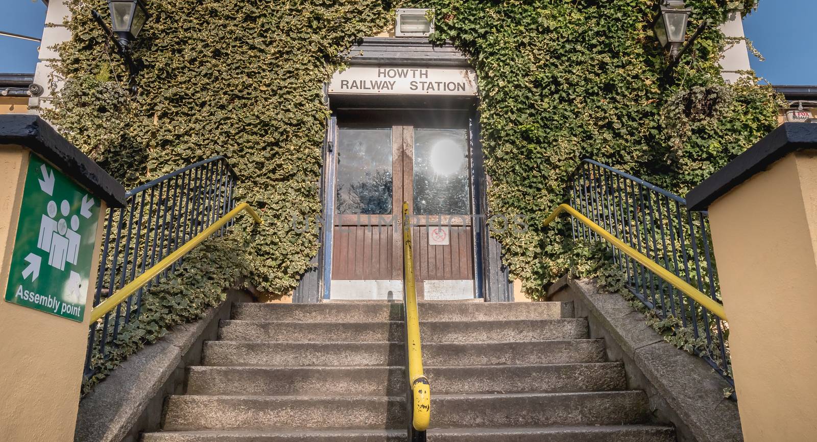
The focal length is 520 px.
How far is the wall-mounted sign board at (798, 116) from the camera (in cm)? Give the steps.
Opposite edges: (784, 116), (812, 116)
True size ≈ 35.2 cm
Size in pixels = 812 - 784 = 28 px
Depth = focal length · true size / size in pixels = 520 · 35.2 / 28 = 653.7 cm
